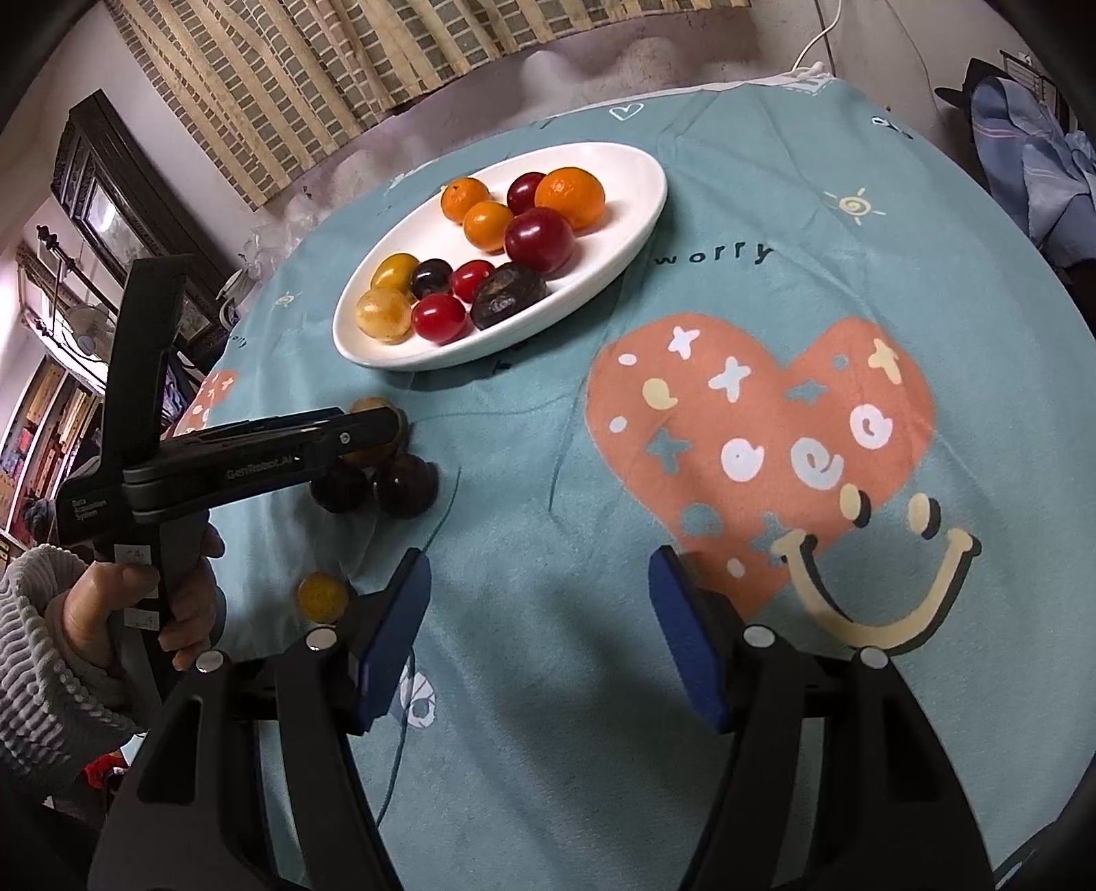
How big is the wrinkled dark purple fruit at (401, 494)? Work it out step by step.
Physical span ≈ 3.1 cm
Edge pixels: (393, 516), (417, 456)
Span in pixels = √((417 − 393)² + (516 − 456)²) = 65 px
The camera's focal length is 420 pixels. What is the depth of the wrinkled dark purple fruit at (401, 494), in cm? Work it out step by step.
Depth = focal length × physical span ÷ span in pixels = 420 × 3.1 ÷ 65 = 20.0 cm
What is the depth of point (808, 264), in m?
0.165
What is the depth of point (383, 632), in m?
0.080
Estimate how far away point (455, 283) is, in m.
0.237
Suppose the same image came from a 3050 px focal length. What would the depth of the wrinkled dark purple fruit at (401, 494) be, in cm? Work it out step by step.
Depth = focal length × physical span ÷ span in pixels = 3050 × 3.1 ÷ 65 = 145.5 cm
